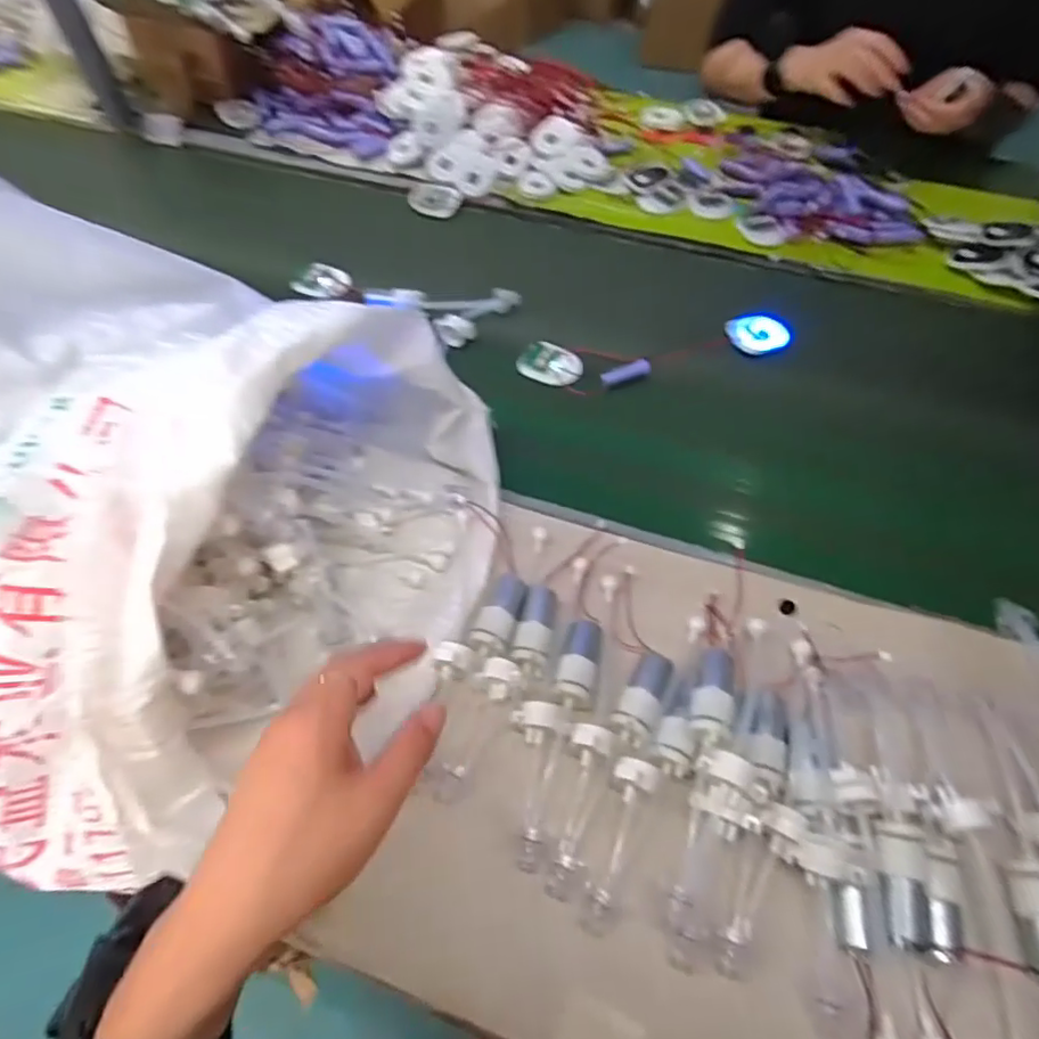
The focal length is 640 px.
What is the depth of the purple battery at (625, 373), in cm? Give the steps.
Edges: (601, 382), (651, 365)
True size ≈ 5.2 cm
Size in the image = sqrt((651 - 601)^2 + (382 - 365)^2) = 53 px
Depth = focal length * true size / size in the image = 640 * 5.2 / 53 = 62.8 cm
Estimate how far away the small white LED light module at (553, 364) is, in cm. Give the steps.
Edges: (521, 353), (581, 377)
True size ≈ 6.4 cm
Size in the image = sqrt((581 - 521)^2 + (377 - 353)^2) = 65 px
Depth = focal length * true size / size in the image = 640 * 6.4 / 65 = 63.0 cm
